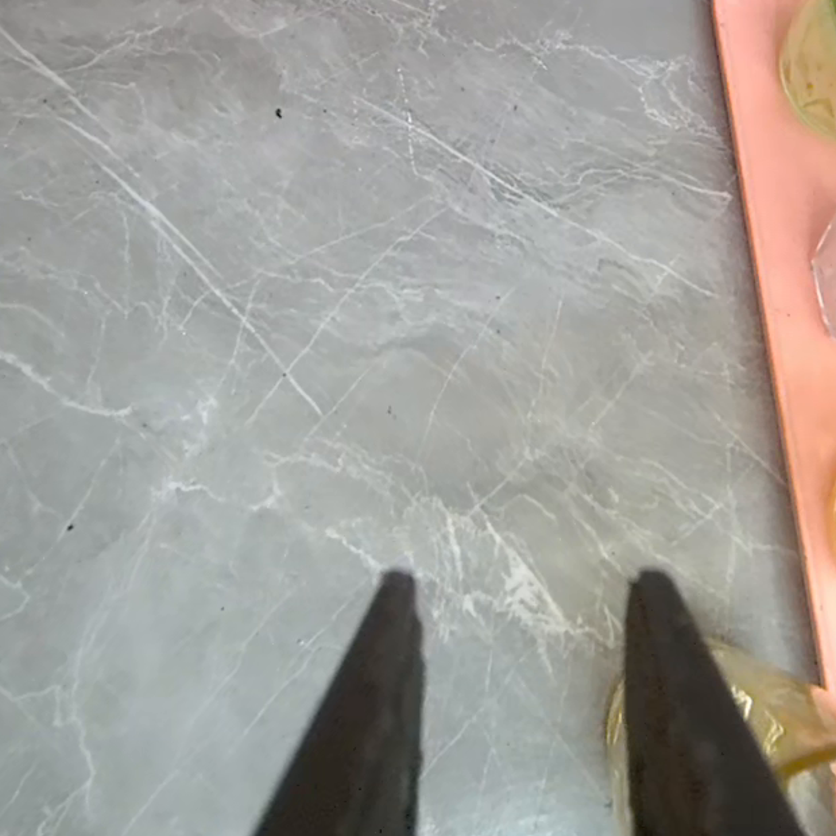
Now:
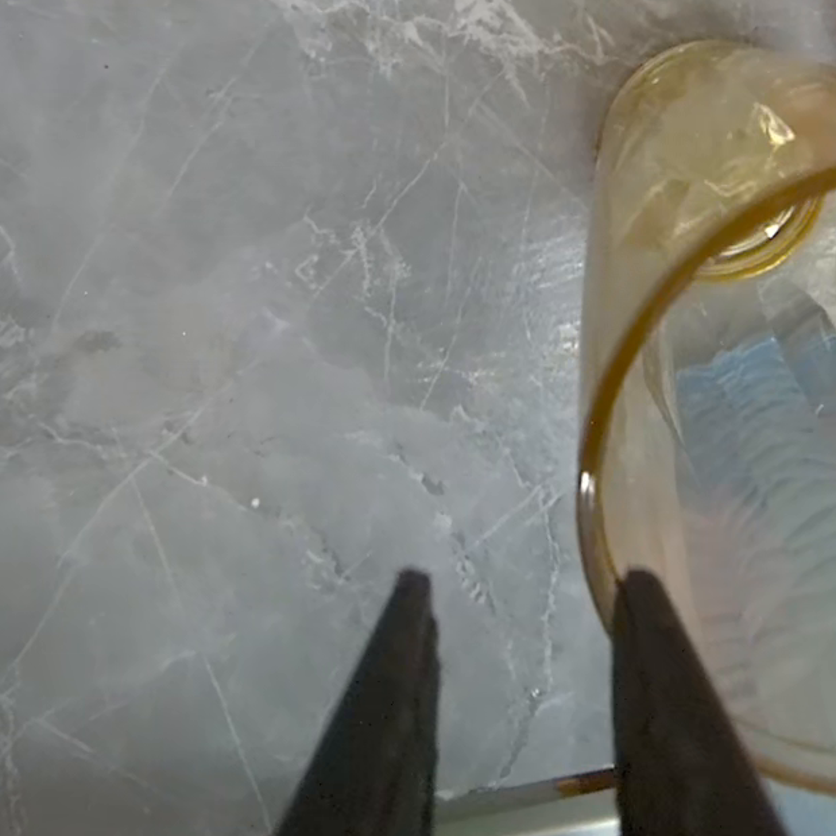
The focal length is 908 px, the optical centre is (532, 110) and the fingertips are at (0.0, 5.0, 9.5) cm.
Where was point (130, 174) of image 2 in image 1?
[215, 711]
